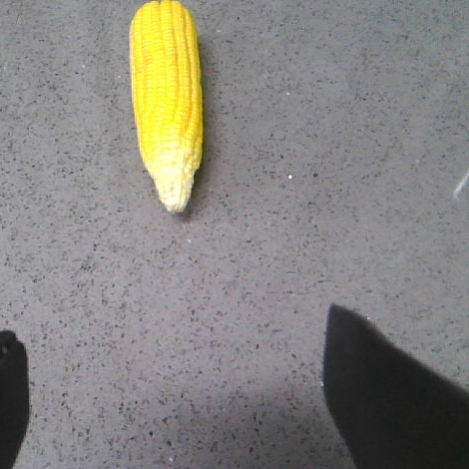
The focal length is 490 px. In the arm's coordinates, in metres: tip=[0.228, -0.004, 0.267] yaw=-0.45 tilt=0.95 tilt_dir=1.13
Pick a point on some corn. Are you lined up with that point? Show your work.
Corn: at (165, 50)
Where the gripper would land if it went straight down: (191, 467)
Offset right in the image ≈ -0.007 m
Offset up in the image ≈ 0.255 m
Image right, in the arm's axes = (cos(yaw), sin(yaw)) = (cos(-0.45), sin(-0.45)) = (0.900, -0.435)
Image up, in the arm's axes = (-sin(yaw), cos(yaw)) = (0.435, 0.900)
Move = offset right × image right + offset up × image up = -0.007 × (0.900, -0.435) + 0.255 × (0.435, 0.900) = (0.105, 0.233) m
Goal = tip + move = (0.228, -0.004) + (0.105, 0.233) = (0.333, 0.229) m
Distance to move = √(0.105² + 0.233²) = 0.256 m
Lined up (within 0.02 m)? 0.256 ≥ 0.02, so no
